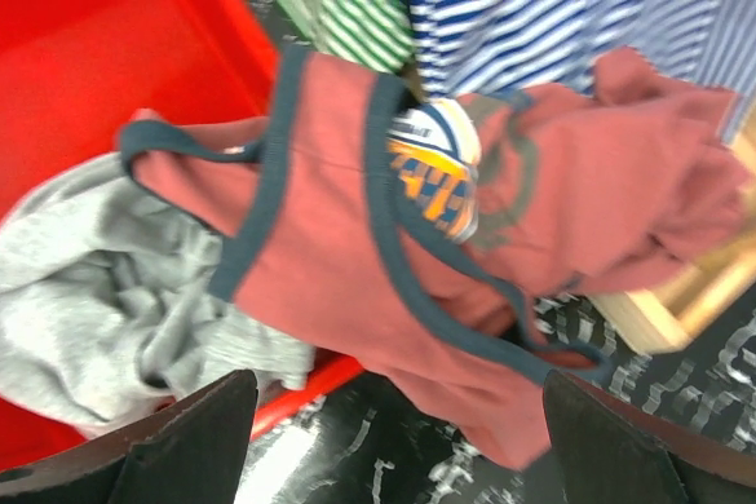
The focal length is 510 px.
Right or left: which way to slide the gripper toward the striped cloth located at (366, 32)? Confirmed: left.
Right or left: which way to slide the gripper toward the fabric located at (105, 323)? Confirmed: left.
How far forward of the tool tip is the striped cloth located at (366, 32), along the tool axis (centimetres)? 33 cm or so.
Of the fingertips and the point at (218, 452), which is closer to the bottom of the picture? The point at (218, 452) is nearer the bottom of the picture than the fingertips.
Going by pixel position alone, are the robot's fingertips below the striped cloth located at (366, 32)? Yes.
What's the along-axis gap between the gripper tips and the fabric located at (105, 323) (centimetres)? Close to 12 cm.
